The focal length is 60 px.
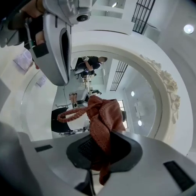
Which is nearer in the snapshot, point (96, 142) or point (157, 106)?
point (96, 142)

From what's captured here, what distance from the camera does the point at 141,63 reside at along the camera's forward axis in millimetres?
190

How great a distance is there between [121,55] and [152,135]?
33.4 centimetres

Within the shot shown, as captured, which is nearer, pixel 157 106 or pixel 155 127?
pixel 155 127

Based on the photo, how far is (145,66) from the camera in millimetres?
179

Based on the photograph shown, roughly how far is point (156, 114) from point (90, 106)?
206mm

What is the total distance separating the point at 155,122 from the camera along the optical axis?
4.55 inches

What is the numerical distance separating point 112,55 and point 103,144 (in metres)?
0.334

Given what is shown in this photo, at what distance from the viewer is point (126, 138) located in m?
0.056

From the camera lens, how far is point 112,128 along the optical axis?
0.315 ft

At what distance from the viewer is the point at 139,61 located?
19.0 centimetres

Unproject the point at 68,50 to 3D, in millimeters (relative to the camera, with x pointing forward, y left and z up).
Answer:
(89, 59, 91)

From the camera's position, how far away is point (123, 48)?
20.7cm

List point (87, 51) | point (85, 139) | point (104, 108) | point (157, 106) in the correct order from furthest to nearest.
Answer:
1. point (87, 51)
2. point (157, 106)
3. point (104, 108)
4. point (85, 139)

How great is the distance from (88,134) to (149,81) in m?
0.278

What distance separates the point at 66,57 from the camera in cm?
9.0

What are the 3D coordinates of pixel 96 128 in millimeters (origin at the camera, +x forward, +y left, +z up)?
(79, 3, -45)

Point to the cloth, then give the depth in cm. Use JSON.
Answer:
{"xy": [103, 118], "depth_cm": 9.2}
